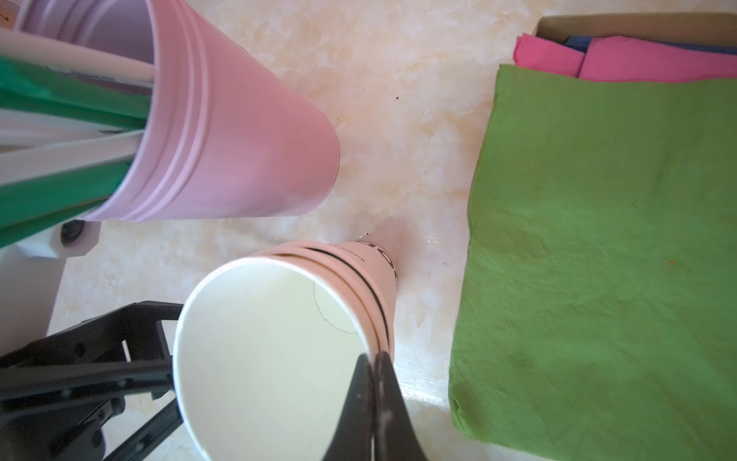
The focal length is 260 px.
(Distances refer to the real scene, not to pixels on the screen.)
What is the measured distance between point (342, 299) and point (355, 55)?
22.1 cm

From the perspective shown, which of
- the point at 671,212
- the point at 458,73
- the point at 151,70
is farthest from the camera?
the point at 458,73

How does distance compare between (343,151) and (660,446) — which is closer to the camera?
(660,446)

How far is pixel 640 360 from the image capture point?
14.4 cm

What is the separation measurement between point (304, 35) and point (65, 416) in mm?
302

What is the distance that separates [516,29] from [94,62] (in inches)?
9.76

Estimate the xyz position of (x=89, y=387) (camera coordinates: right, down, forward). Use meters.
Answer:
(-0.115, 0.064, 0.105)

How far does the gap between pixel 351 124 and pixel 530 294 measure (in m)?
0.19

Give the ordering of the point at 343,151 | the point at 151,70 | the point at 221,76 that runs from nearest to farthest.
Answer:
the point at 151,70 < the point at 221,76 < the point at 343,151

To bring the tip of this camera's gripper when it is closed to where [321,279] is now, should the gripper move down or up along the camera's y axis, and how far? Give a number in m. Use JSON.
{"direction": "up", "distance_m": 0.029}

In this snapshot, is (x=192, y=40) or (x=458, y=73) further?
(x=458, y=73)

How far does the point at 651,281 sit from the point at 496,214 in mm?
90

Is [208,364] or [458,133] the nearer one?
[208,364]

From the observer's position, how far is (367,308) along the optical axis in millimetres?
101

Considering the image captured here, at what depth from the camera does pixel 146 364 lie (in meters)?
0.11

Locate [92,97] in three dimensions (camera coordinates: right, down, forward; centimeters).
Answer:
(-8.2, -3.3, 7.5)

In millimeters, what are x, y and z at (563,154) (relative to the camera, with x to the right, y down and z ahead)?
(111, -35, 150)

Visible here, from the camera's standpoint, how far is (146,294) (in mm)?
319

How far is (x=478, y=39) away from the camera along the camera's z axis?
20.7 cm

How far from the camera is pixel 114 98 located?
0.270 feet

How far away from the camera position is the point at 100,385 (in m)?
0.11

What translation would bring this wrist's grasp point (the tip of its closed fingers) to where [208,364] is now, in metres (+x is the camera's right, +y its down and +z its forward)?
(-0.071, 0.010, 0.020)

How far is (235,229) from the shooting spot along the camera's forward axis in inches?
10.97

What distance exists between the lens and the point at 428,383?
223 millimetres

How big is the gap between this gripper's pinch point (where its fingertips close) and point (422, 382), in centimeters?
16.1

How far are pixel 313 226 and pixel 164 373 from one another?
0.15 metres

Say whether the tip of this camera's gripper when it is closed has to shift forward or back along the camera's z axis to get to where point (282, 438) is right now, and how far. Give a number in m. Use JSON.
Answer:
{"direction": "forward", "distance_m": 0.022}
